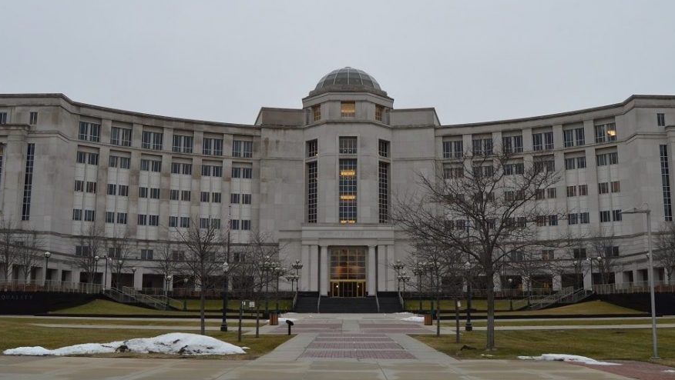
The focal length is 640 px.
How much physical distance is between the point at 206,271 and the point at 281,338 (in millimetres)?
16188

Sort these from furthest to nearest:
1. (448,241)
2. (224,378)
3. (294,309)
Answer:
(294,309)
(448,241)
(224,378)

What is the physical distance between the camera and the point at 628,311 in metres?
63.1

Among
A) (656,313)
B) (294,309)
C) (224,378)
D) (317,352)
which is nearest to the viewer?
(224,378)

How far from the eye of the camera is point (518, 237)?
30615 mm

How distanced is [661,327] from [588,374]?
28.2 m

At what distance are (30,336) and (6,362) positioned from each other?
11.6 metres

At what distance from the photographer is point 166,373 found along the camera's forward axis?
57.1ft

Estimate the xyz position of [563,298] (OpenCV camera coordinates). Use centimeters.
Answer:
(2734, 1310, 7688)

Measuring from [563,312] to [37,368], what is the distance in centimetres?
5550

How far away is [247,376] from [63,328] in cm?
2611

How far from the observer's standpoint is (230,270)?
44.7 m

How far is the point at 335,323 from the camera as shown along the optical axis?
5175cm

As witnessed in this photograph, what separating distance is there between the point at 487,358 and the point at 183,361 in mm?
10857

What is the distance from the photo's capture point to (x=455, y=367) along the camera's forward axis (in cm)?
1994

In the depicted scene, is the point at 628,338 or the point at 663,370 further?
the point at 628,338

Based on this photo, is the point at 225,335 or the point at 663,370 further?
the point at 225,335

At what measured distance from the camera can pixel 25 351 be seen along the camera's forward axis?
22.6 meters

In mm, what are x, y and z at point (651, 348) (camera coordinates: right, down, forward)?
(13820, 6974, 27965)

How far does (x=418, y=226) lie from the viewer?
28.5 metres

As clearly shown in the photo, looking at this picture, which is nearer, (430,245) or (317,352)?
(317,352)

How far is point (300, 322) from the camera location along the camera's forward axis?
172 feet

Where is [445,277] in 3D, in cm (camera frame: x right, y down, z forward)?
(829, 670, 4873)
